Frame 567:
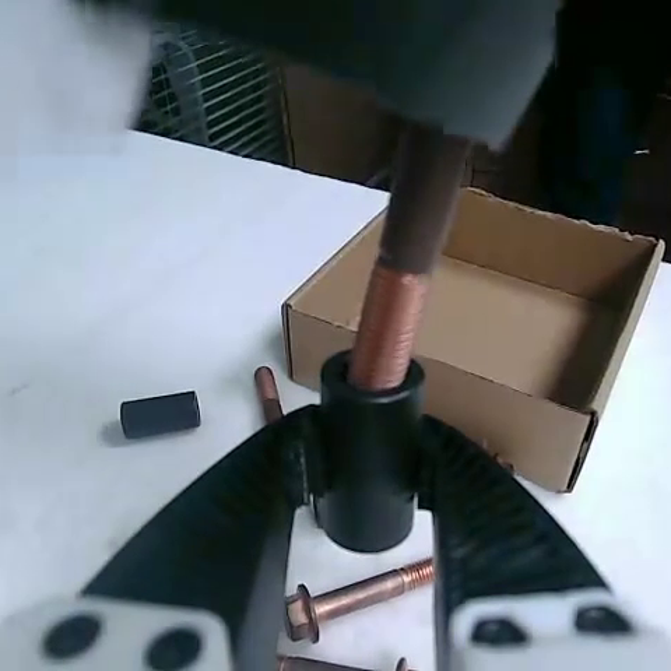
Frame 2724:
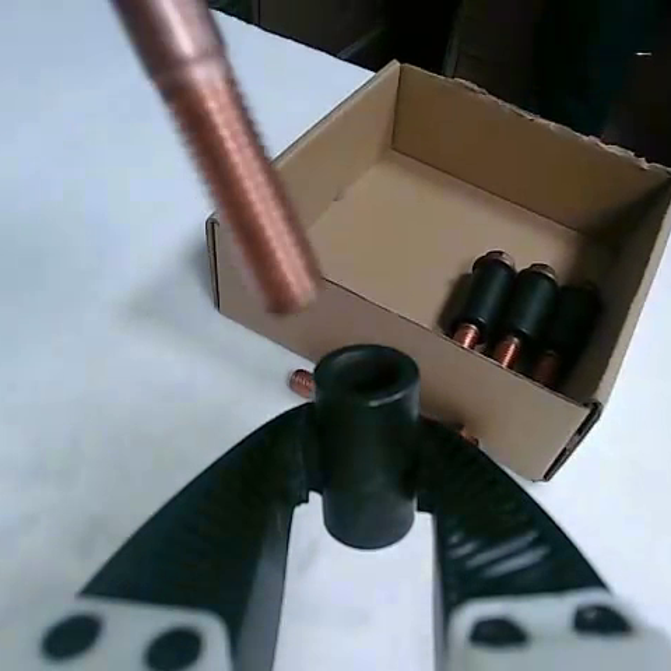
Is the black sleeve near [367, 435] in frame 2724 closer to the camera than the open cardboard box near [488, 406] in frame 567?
Yes
